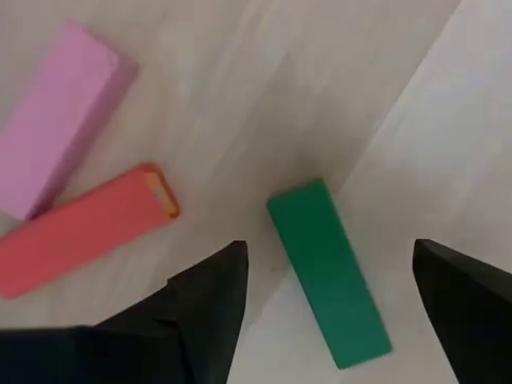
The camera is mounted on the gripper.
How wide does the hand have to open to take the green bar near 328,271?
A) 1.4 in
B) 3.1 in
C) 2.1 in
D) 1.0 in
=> D) 1.0 in
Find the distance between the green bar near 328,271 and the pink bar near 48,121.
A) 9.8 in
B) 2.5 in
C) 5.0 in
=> C) 5.0 in
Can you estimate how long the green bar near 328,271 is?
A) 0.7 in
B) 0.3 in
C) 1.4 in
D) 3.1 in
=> D) 3.1 in
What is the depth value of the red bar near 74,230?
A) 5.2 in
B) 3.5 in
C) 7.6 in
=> A) 5.2 in
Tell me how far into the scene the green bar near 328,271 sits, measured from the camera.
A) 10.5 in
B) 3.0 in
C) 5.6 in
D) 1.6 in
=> C) 5.6 in
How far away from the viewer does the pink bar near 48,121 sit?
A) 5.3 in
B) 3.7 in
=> A) 5.3 in
